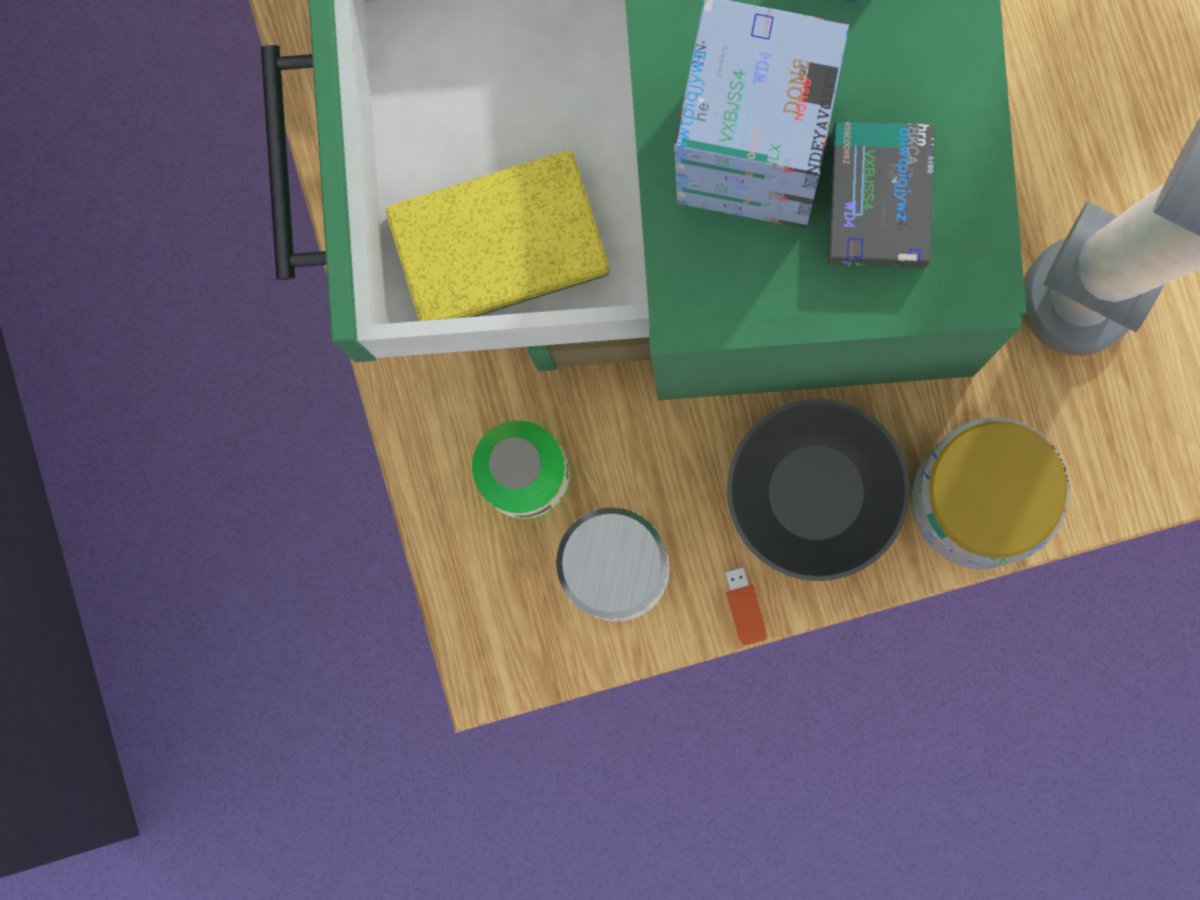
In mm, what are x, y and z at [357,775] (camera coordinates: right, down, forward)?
(-208, 279, 2747)

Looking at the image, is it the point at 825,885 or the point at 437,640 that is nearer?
the point at 437,640

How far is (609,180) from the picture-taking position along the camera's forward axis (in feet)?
6.13

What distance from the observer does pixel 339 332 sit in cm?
174.5

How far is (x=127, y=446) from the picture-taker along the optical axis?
9.096 feet

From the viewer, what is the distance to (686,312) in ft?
5.65

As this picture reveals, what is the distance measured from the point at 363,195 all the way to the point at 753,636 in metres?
0.41

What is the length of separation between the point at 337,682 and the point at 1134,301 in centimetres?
110.7

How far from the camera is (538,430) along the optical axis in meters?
1.93

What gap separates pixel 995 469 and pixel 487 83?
37.5 cm

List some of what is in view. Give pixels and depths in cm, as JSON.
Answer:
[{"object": "sponge", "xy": [498, 239], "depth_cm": 184.2}, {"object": "can", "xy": [612, 564], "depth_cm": 189.0}]

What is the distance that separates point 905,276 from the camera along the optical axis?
1720 mm

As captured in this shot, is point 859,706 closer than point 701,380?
No

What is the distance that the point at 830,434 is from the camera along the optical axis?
2.00 meters

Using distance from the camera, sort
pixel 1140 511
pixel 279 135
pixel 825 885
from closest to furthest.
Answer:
pixel 279 135
pixel 1140 511
pixel 825 885

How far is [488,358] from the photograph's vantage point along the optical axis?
2023 millimetres

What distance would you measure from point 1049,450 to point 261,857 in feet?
3.54

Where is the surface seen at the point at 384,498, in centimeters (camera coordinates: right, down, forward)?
(-18.6, 4.2, 276.3)
